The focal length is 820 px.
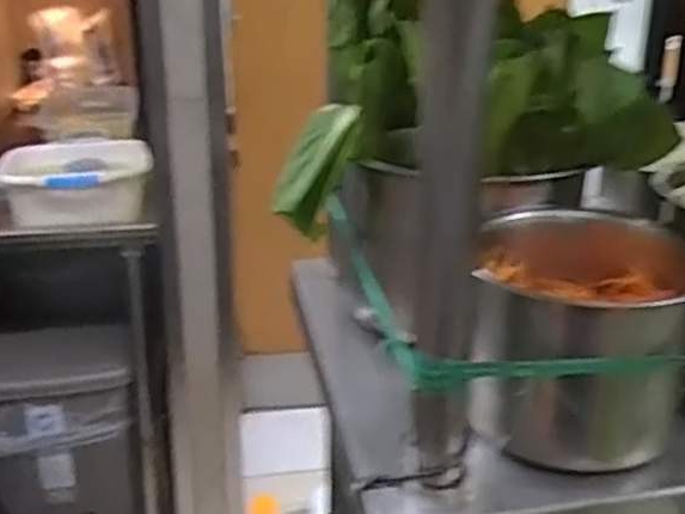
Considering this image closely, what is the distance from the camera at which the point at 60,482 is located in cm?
195.4

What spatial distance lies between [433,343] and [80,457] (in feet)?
5.86

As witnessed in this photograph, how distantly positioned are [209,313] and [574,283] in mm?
1440

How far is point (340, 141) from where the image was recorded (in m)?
0.45

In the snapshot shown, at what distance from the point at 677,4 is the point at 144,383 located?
1.86 metres

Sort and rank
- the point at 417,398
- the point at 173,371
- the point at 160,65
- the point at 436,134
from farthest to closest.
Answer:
1. the point at 173,371
2. the point at 160,65
3. the point at 417,398
4. the point at 436,134

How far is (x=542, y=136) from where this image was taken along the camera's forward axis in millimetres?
411

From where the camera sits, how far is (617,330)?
1.175 ft

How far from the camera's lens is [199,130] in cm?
169.3

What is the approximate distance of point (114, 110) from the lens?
2.39 m

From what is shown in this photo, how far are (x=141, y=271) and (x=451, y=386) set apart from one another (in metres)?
1.50

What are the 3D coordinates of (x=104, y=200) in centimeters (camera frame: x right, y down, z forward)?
(-53.0, -12.7, 186.0)

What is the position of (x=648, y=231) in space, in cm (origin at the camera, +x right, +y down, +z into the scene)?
(14.7, -1.2, 38.9)

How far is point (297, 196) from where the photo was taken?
0.44m

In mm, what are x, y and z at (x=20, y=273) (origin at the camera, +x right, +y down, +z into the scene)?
(-734, 37, 1911)

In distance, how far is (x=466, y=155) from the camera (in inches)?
12.43

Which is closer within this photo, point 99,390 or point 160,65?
point 160,65

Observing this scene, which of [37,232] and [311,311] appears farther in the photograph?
[37,232]

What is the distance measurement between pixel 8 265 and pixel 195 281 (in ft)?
1.50

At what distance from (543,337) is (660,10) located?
2.35 meters

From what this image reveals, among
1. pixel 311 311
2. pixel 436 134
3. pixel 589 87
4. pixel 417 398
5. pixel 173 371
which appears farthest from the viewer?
pixel 173 371

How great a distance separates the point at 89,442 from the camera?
1.93 m

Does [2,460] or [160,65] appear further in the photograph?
[2,460]
